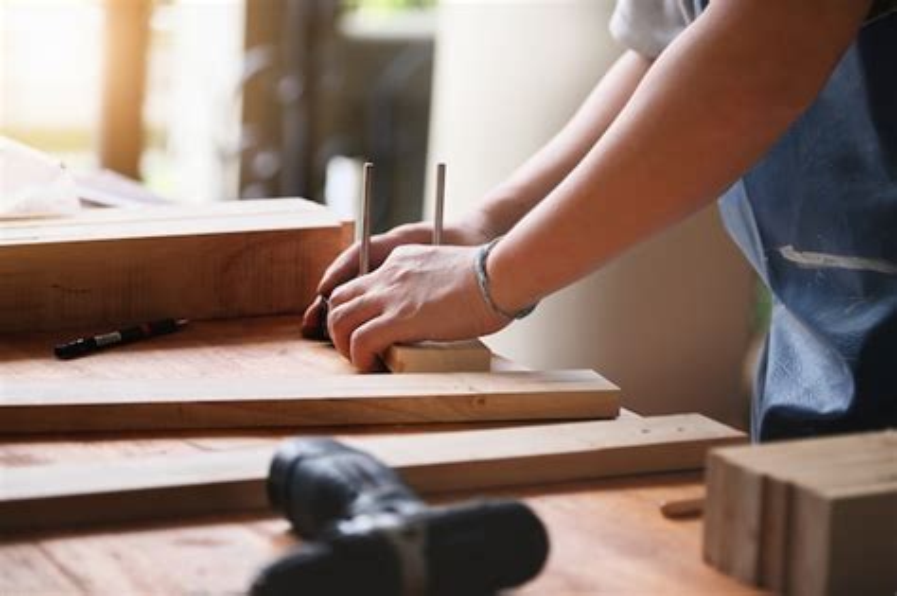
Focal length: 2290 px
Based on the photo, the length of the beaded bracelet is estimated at 0.06 metres.
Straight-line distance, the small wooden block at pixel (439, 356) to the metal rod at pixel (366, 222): 0.18 metres.
